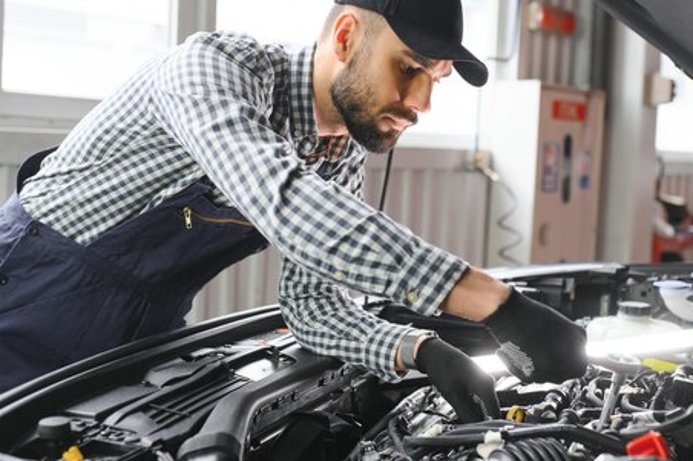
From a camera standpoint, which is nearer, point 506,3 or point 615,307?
point 615,307

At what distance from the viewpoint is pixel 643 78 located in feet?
14.4

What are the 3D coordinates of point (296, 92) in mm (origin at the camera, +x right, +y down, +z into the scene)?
(-96, -267, 1628)

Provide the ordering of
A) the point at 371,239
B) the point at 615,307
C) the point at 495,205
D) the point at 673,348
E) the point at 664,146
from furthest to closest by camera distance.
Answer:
the point at 664,146
the point at 495,205
the point at 615,307
the point at 673,348
the point at 371,239

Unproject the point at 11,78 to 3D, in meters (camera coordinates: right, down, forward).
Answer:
(-1.05, -0.48, 2.68)

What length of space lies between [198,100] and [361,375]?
53 cm

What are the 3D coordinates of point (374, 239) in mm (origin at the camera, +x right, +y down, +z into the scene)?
(38, 12, 1120)

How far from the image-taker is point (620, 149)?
177 inches

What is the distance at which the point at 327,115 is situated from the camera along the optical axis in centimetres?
164

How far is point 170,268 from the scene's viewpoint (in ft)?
5.10

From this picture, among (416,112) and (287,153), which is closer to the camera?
(287,153)

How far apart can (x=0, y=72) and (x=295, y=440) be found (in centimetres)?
188

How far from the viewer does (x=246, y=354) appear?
140 cm

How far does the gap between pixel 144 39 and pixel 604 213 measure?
277 cm

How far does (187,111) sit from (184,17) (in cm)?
178

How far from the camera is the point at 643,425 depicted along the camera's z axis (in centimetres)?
102

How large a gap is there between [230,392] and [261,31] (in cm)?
235

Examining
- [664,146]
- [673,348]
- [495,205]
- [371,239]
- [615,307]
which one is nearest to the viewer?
[371,239]

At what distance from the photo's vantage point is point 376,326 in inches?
56.3

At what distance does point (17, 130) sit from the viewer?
8.43 ft

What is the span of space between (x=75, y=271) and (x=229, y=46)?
48 cm

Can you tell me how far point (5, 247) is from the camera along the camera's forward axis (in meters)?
1.55

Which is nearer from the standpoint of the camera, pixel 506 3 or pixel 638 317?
pixel 638 317
